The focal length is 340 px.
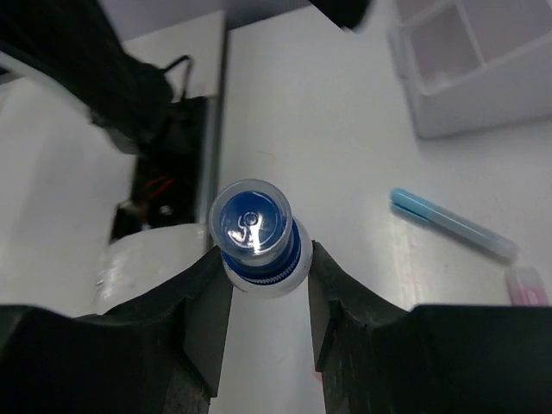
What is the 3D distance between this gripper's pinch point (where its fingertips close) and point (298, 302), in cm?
20.3

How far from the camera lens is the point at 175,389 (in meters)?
0.07

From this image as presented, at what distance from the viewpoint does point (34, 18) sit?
0.25 metres

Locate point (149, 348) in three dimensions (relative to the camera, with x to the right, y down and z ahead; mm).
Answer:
(-22, 24, 56)

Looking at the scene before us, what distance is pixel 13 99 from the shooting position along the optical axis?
684mm

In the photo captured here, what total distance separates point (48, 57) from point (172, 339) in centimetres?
30.3

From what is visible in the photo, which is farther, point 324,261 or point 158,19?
point 158,19

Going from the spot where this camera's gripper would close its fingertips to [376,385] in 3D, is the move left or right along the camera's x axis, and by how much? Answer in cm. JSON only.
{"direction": "right", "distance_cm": 1.9}

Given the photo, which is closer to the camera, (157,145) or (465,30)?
(465,30)

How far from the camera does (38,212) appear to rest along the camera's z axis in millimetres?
515

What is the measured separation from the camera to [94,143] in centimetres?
54.3

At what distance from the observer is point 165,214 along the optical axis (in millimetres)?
425

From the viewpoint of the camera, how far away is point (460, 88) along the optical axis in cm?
29.4

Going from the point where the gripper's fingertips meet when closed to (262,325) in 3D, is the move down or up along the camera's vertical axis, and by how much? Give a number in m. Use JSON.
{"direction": "down", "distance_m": 0.102}

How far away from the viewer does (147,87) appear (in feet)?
1.12

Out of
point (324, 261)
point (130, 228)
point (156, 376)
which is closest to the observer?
point (156, 376)

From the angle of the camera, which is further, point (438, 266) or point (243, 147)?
point (243, 147)

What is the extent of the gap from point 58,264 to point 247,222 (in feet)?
1.60

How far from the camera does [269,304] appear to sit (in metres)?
0.34

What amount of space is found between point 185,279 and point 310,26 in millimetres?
506

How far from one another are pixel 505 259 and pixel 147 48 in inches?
24.57

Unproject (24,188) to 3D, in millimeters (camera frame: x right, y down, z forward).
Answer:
(-425, -27, 549)

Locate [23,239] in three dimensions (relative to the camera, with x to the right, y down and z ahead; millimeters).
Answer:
(-387, 52, 499)

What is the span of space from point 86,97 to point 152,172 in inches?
6.25

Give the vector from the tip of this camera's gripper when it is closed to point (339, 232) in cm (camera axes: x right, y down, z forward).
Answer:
(6.4, 1.0, 20.4)

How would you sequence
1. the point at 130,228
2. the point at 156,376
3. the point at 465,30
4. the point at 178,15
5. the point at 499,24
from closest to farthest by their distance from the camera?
the point at 156,376, the point at 465,30, the point at 499,24, the point at 130,228, the point at 178,15

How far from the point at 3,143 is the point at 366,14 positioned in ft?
2.46
